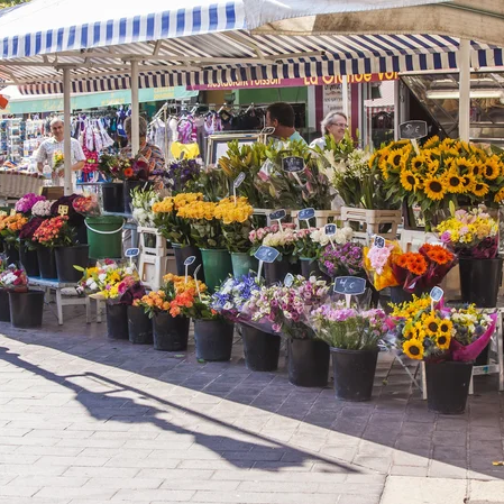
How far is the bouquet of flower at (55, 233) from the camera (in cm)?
848.4
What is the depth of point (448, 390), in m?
5.61
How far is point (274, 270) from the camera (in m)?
6.95
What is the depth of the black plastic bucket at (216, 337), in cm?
701.6
